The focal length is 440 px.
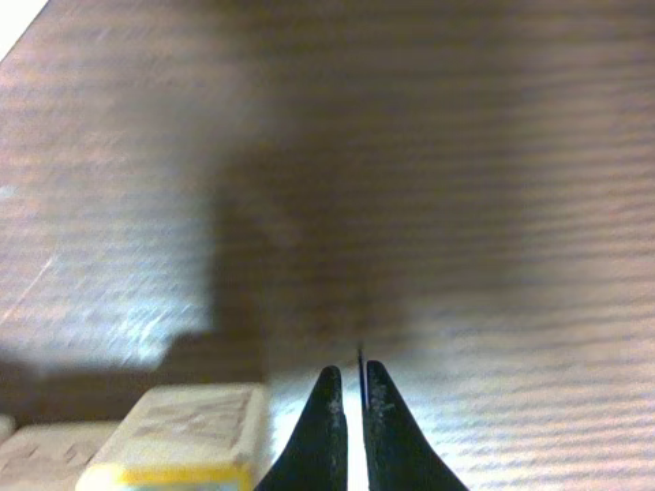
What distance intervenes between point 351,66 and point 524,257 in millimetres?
60

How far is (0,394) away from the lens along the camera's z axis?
0.346 ft

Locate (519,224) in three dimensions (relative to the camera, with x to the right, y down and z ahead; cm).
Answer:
(4.6, -0.5, 10.4)

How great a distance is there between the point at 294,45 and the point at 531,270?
0.249 feet

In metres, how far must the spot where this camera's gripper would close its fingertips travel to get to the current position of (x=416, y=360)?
0.02

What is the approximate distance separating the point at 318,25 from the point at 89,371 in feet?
0.31

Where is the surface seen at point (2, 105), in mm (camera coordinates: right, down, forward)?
(-70, -30, 97)

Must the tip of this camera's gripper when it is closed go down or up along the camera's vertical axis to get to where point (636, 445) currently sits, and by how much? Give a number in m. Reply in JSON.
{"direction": "down", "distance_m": 0.018}

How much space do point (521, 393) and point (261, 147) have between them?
8.7 centimetres

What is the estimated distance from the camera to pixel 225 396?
103 mm

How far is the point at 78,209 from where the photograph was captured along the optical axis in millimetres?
100

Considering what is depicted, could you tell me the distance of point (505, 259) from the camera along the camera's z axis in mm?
105

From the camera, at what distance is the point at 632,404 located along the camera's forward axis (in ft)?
0.36

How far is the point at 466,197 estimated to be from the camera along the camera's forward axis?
102 mm

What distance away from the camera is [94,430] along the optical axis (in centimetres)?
10.4

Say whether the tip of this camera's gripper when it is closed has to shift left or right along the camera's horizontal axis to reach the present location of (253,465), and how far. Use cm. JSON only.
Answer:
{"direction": "left", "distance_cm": 1.7}

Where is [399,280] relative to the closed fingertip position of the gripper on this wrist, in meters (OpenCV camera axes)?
(0.014, -0.026, 0.010)

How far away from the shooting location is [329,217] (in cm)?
10.2

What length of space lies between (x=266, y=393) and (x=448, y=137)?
0.243 feet

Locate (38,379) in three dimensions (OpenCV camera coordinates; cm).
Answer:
(-6.7, 3.1, 10.5)

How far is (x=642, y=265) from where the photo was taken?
106 mm
